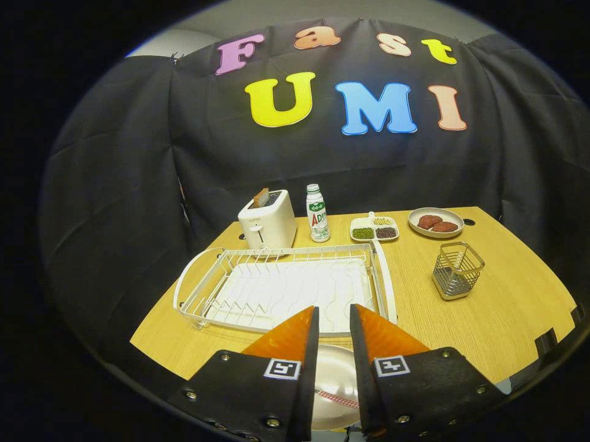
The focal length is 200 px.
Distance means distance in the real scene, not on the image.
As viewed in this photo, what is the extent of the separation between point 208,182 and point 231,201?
16.8cm

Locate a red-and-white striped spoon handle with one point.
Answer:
(341, 400)

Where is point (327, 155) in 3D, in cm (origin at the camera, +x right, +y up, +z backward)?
(13.0, 32.6, -81.2)

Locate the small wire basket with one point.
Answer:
[457, 270]

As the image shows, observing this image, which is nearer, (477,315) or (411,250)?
(477,315)

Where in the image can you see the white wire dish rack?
[387,288]

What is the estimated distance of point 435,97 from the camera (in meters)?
0.616

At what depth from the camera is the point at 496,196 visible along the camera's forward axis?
0.652 m

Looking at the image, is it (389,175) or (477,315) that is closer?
(477,315)

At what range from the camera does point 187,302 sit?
342 millimetres

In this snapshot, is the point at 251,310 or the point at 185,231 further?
the point at 185,231

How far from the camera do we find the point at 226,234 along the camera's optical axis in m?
0.820

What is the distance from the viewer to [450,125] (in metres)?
0.653

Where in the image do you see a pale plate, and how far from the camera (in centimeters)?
(335, 372), 21.5 centimeters

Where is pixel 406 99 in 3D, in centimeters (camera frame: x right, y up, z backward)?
(47.0, 66.1, -65.8)

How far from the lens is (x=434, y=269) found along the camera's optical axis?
1.110 feet

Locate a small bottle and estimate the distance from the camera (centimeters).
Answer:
(318,214), 57.4 centimeters

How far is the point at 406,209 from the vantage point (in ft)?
2.763

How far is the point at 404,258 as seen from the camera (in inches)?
17.58

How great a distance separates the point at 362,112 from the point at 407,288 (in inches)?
31.60

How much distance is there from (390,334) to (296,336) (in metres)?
0.054

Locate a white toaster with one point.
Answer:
(267, 224)
